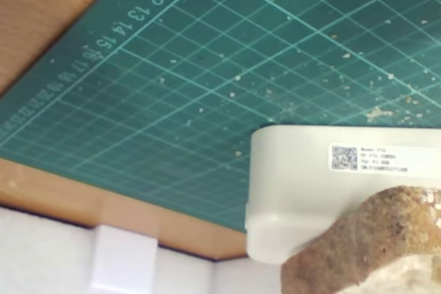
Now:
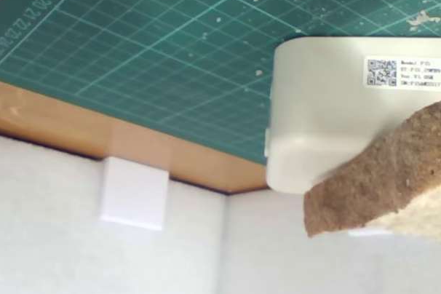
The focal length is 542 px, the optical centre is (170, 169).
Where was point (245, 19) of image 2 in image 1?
[224, 110]
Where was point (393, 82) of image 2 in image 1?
[354, 166]
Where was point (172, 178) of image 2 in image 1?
[160, 246]
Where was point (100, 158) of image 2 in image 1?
[92, 226]
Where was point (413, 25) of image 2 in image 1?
[370, 118]
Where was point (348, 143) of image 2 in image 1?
[316, 220]
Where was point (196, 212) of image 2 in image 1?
[184, 278]
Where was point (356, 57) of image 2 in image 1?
[321, 144]
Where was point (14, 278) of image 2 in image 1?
out of view
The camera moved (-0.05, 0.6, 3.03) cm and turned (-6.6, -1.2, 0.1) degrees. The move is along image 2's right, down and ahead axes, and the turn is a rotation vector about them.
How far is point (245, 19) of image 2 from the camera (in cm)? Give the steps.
Match in image 1: (224, 110)
Lens distortion: small
With the camera's turn undone = (224, 110) rotated by (6.6, 1.2, -0.1) degrees = (237, 45)
Shift in y = 45 - 19 = 26 px
Pixels from centre = 45 - 169 = -124 px
Depth = (focal length * move down - pixels from centre * move ahead) / shift = (542 * 0.6 - (-124) * 3.03) / 26 = (325.2 - (-375.72)) / 26 = 700.92 / 26 = 27.0 cm
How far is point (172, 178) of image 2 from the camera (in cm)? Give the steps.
Match in image 1: (160, 246)
Lens distortion: small
With the camera's turn undone = (160, 246) rotated by (6.6, 1.2, -0.1) degrees = (171, 183)
Shift in y = 183 - 178 = 5 px, too small to triangulate
Depth by eye ≈ 60.9 cm
